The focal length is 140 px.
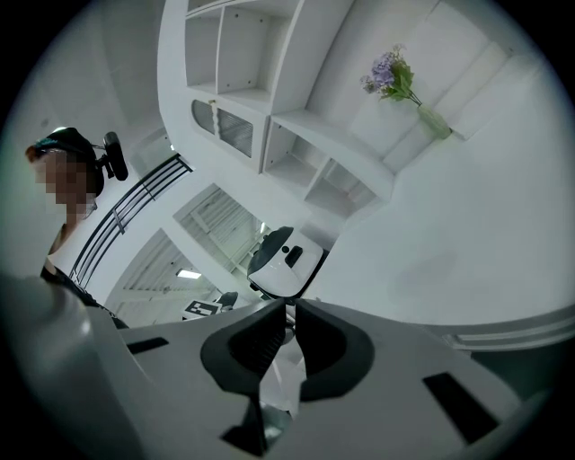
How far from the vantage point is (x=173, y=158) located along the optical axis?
2.047 m

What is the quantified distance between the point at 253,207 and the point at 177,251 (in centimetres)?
208.2

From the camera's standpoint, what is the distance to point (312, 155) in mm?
705

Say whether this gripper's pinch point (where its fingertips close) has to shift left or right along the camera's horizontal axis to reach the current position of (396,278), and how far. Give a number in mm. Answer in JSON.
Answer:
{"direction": "right", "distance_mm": 193}

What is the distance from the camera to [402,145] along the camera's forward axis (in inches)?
15.38

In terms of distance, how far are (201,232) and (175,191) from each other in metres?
1.118

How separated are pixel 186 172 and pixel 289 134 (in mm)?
2455

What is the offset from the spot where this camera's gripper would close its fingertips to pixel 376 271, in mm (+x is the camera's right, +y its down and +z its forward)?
(192, 36, 143)

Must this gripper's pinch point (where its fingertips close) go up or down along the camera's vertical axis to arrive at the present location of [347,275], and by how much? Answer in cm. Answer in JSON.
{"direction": "down", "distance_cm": 7.3}

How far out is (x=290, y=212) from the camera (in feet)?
4.189

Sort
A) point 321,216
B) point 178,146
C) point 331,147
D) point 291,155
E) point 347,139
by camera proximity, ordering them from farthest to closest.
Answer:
point 178,146
point 291,155
point 321,216
point 347,139
point 331,147

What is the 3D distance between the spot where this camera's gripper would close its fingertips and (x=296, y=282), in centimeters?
83.5

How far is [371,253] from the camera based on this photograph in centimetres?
31.1

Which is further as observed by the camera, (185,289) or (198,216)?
(185,289)

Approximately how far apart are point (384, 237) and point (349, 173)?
468 mm

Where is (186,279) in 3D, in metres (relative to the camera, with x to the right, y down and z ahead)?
(-2.781, 1.370, 3.064)

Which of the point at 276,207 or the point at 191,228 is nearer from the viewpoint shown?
the point at 276,207

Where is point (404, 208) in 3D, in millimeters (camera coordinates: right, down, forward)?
(304, -54, 290)

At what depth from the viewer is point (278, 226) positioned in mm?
1627

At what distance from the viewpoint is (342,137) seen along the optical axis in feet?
1.538

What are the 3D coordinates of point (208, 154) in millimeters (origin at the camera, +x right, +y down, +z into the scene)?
(-961, -912, 1377)

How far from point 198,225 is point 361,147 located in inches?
110.05

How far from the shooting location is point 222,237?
10.995ft

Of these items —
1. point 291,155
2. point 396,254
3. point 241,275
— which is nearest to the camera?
point 396,254

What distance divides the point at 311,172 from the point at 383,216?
488mm

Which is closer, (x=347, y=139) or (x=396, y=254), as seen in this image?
(x=396, y=254)

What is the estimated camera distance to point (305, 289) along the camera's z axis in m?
0.888
